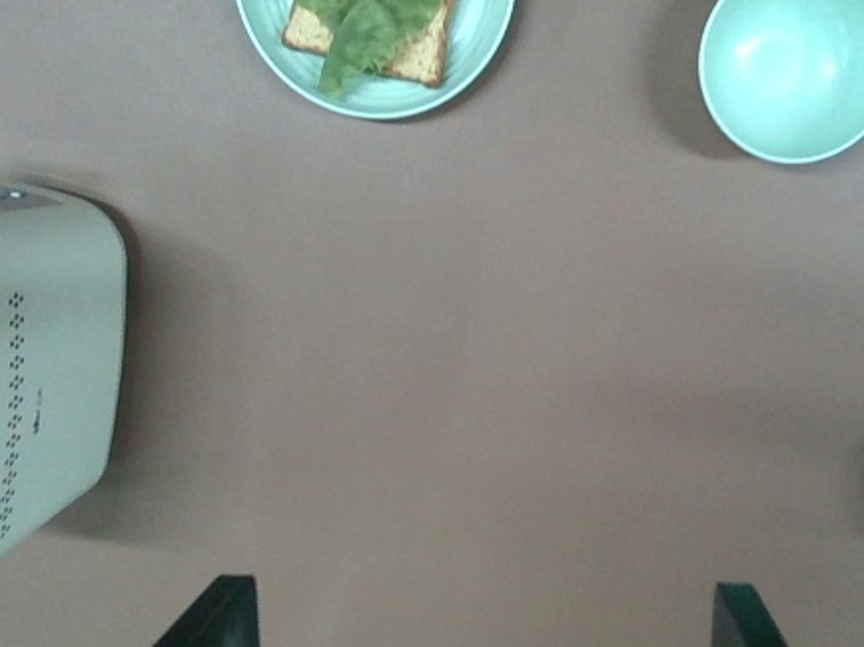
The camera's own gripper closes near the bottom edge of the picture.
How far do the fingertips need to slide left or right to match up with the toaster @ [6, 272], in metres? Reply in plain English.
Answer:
To line the gripper up with the toaster @ [6, 272], it needs to move 0.308 metres left.
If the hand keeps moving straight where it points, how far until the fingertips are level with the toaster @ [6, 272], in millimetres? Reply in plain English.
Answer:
Along the tool axis, the toaster @ [6, 272] sits beyond the tool tip by 304 millimetres.
